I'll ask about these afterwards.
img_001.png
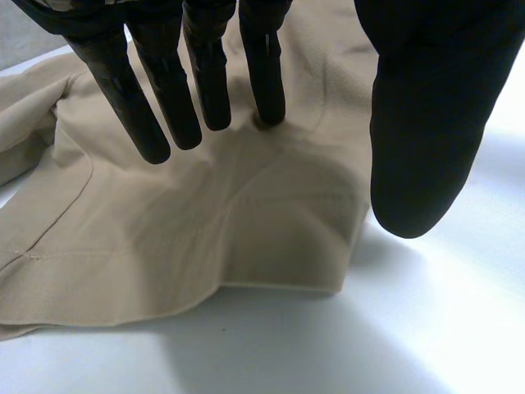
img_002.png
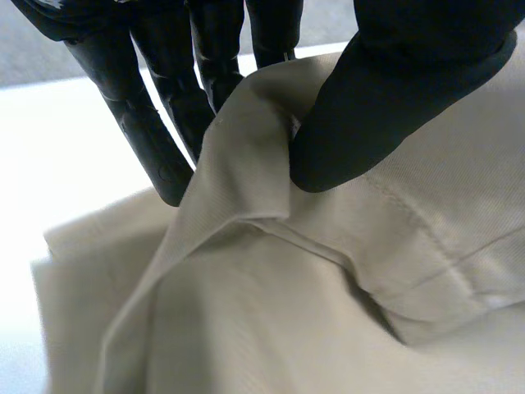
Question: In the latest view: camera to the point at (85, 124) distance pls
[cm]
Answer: 46.1

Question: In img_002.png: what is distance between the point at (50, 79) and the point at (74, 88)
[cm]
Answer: 7.1

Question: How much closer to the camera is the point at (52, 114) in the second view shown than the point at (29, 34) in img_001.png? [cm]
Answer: 15.3

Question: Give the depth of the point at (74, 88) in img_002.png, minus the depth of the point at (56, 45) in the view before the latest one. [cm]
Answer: -11.6

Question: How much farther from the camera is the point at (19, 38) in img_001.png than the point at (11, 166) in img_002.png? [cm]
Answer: 24.8

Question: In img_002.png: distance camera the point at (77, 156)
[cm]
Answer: 40.3

